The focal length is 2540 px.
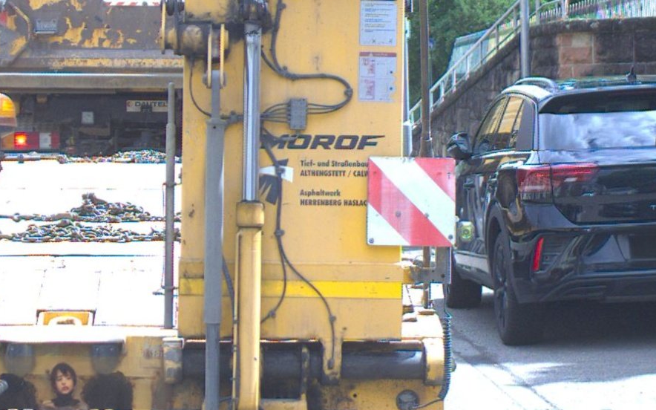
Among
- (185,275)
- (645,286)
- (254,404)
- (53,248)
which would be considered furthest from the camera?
(645,286)

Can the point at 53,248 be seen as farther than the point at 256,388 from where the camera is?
Yes

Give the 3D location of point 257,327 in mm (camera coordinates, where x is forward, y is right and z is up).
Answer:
(8168, -225, -390)

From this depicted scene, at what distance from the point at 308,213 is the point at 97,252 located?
2.13 m

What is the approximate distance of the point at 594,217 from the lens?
1449 centimetres

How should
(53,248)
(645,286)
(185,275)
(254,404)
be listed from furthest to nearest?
1. (645,286)
2. (53,248)
3. (185,275)
4. (254,404)

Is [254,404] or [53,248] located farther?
[53,248]

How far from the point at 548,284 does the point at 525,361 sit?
46cm

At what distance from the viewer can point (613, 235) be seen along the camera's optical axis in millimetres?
14472

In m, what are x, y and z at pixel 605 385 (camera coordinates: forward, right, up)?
(13.14, 1.42, -0.92)

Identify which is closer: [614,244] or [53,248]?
[53,248]

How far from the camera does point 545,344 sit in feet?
49.0

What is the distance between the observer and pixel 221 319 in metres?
8.11

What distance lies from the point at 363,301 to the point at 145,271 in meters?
1.32

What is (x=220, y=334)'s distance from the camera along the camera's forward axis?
824 cm

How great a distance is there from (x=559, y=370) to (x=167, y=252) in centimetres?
438

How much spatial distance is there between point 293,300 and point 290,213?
0.28 m

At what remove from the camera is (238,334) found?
823 centimetres

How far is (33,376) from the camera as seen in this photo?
8.47 metres

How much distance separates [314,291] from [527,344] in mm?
6958

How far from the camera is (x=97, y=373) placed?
8.39 metres

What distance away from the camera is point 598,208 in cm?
1438

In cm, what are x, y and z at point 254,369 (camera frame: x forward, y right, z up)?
(815, -23, -52)
